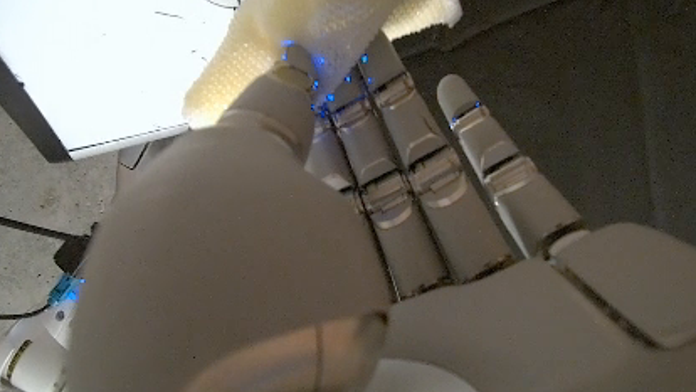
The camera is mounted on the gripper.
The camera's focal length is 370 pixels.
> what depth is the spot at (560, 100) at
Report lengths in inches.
19.9 in
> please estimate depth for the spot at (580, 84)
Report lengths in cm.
47.6 cm
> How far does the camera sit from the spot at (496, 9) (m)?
0.535 m
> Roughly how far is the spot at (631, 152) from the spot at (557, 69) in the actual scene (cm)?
13.9 cm
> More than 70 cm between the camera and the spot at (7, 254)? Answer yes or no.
Yes
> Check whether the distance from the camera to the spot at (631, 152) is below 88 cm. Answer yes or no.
Yes
